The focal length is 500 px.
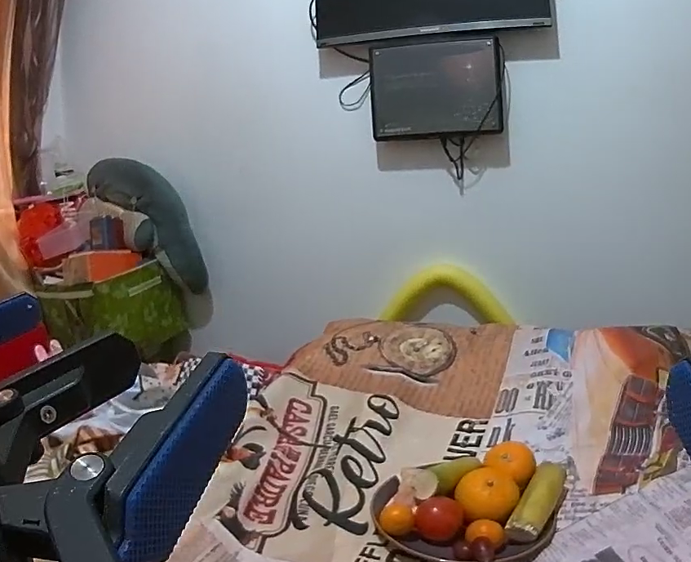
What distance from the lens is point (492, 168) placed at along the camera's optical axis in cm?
143.7

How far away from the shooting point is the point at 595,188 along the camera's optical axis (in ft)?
4.418

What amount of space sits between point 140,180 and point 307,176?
2.046 feet

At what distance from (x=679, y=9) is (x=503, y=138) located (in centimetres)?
70.1

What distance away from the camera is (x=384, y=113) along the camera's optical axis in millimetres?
1426

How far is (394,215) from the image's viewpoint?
1.581m

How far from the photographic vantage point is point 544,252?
1454mm

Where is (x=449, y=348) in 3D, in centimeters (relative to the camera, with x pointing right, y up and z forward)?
(17.4, -11.6, 84.2)

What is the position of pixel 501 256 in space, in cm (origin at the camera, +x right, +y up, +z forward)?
(47.8, 7.4, 150.3)

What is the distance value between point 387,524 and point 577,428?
295 mm

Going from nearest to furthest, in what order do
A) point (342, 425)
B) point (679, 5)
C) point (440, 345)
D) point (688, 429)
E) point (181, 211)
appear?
1. point (688, 429)
2. point (342, 425)
3. point (440, 345)
4. point (679, 5)
5. point (181, 211)

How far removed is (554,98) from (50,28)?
6.734 ft

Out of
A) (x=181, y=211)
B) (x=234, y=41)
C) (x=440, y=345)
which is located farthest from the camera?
(x=181, y=211)

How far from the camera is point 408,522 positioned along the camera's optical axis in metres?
0.447

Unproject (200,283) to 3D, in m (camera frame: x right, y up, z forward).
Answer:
(-0.538, -0.017, 1.814)

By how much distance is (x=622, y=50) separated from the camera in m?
1.200

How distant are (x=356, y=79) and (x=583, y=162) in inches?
29.64

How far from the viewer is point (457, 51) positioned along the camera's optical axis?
1.305 metres

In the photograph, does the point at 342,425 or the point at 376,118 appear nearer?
the point at 342,425

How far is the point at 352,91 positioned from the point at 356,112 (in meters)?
0.067

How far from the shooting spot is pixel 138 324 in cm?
165.3

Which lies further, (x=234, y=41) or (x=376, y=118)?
(x=234, y=41)

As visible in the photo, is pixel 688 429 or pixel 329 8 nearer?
pixel 688 429
